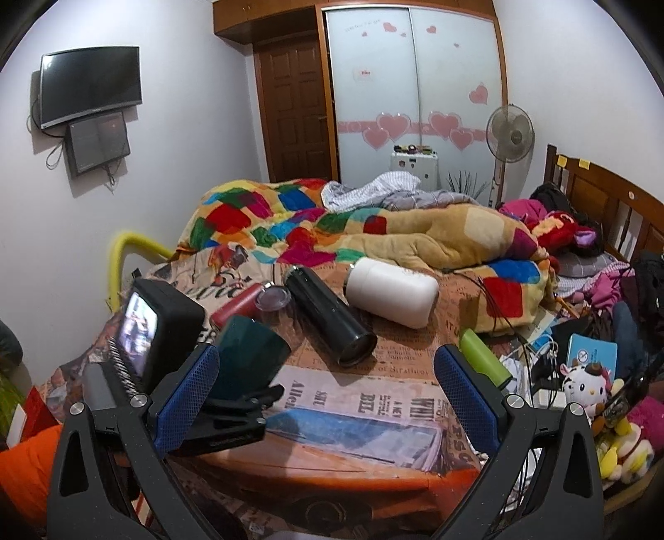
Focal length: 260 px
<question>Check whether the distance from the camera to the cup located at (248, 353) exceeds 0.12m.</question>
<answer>Yes</answer>
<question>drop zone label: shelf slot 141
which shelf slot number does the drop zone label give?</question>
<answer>The label gives shelf slot 141.</answer>
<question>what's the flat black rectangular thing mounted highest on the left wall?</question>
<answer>A TV or monitor screen</answer>
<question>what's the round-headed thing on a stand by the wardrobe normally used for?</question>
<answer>Blowing air to cool the room</answer>
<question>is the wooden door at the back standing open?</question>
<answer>No, the wooden door is closed.</answer>
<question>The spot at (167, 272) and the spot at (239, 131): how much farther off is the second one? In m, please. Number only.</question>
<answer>1.494</answer>
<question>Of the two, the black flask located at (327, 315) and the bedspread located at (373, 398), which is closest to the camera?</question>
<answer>bedspread</answer>
